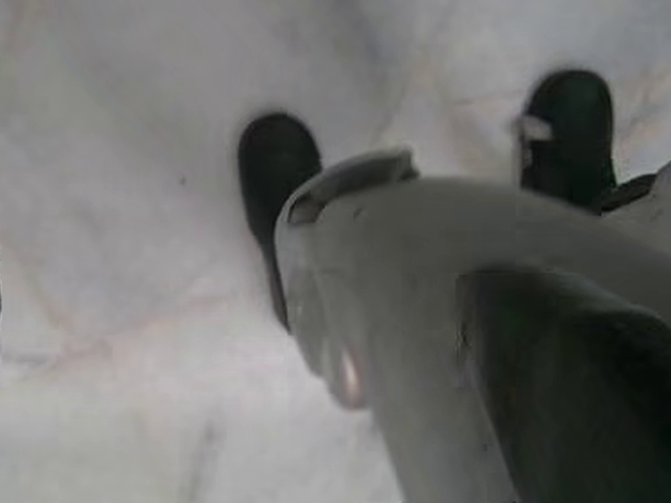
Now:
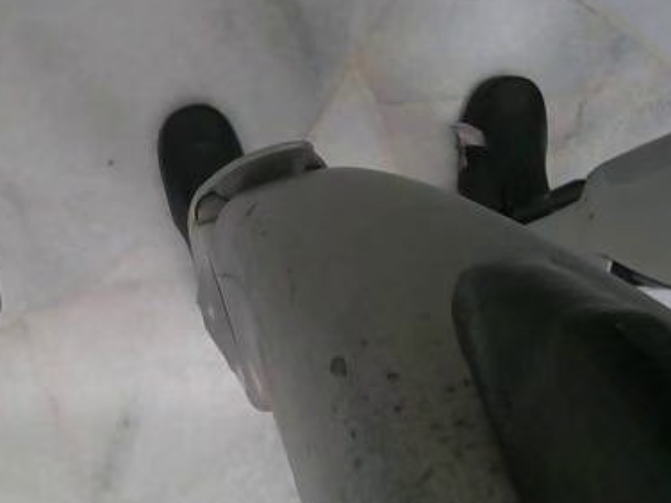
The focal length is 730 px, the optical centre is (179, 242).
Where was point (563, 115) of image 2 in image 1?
[629, 101]
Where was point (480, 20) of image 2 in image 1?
[543, 15]
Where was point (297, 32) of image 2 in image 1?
[362, 40]
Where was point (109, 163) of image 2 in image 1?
[183, 180]
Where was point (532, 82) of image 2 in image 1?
[597, 74]
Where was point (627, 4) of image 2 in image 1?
out of view
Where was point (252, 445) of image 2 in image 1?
[337, 449]
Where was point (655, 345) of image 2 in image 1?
on the gripper
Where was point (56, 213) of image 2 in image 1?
[133, 233]
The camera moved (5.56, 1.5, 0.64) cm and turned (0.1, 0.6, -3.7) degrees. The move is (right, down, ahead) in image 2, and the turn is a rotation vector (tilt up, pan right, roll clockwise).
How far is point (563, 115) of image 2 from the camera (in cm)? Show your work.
Same point in image 1: (629, 101)
Lens distortion: small
Corrected for the turn = (629, 101) rotated by (-0.1, -0.6, 3.7) degrees = (626, 132)
Shift in x = 626 - 563 = 63 px
Pixels from centre = 626 - 179 = 447 px
Depth = (focal length · move right - pixels from centre · move ahead) / shift = (730 · 5.56 - 447 · 0.64) / 63 = (4058.8 - 286.08) / 63 = 3772.72 / 63 = 59.9 cm
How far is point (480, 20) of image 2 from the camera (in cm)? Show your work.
Same point in image 1: (543, 15)
Lens distortion: small
Corrected for the turn = (543, 15) rotated by (-0.1, -0.6, 3.7) degrees = (547, 41)
Shift in x = 547 - 480 = 67 px
Pixels from centre = 547 - 179 = 368 px
Depth = (focal length · move right - pixels from centre · move ahead) / shift = (730 · 5.56 - 368 · 0.64) / 67 = (4058.8 - 235.52) / 67 = 3823.28 / 67 = 57.1 cm
